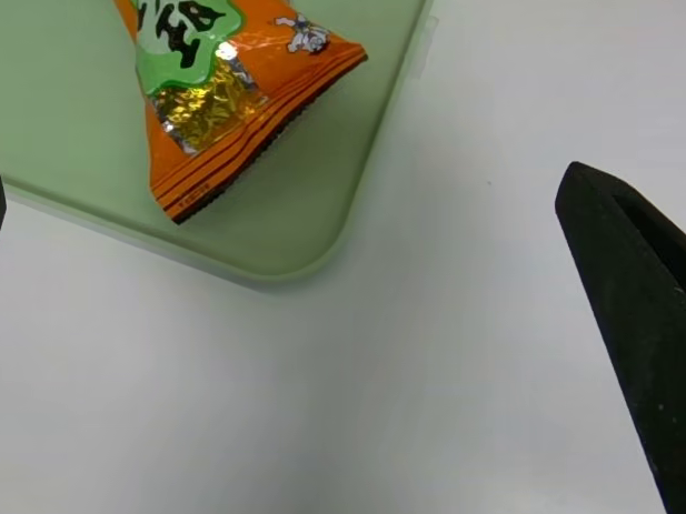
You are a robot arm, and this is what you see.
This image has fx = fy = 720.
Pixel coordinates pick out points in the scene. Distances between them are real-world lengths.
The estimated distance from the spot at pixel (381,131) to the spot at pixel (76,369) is 7 in.
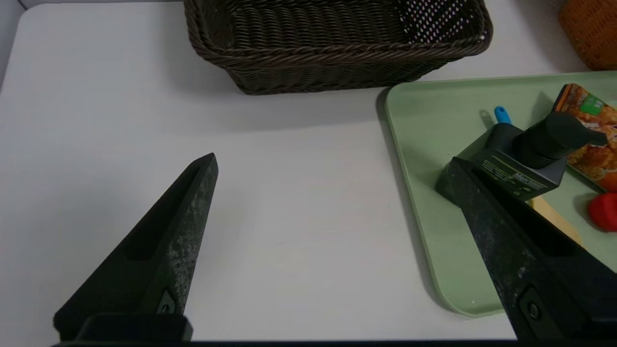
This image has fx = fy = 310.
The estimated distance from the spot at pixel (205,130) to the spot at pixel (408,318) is 11 in.
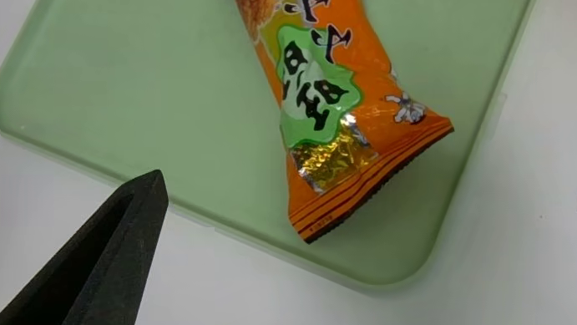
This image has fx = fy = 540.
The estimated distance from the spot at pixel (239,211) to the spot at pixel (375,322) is 5 in.
